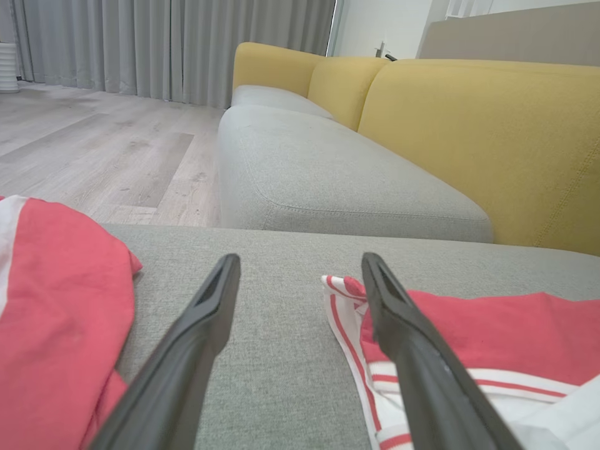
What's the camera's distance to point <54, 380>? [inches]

~4.8 inches.

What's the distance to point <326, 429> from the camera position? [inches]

~5.9 inches.

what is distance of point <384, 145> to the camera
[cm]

~129.3 centimeters.

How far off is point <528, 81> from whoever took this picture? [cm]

~71.2 centimeters.

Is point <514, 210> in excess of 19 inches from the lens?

Yep.

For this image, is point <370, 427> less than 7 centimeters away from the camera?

Nope.

